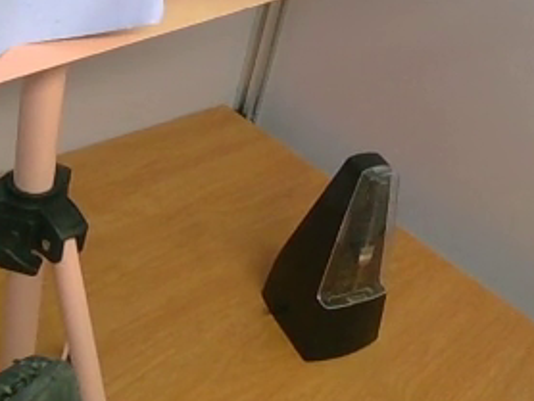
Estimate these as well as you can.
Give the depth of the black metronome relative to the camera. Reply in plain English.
Close to 70.8 cm.
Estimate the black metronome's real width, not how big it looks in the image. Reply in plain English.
Probably around 10.2 cm.
